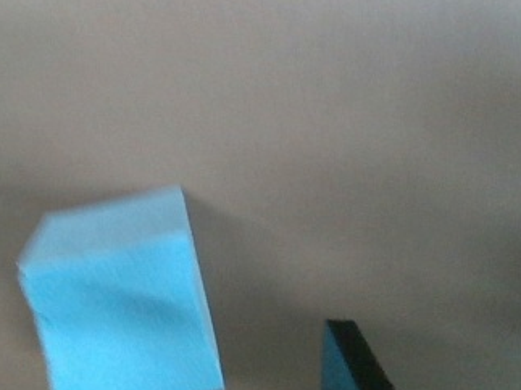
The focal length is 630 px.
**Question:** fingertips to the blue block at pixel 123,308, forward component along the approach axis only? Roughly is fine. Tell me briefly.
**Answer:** The blue block at pixel 123,308: 38 mm.

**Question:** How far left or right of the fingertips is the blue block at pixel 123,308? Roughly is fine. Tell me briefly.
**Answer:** Probably 8 mm to the left.

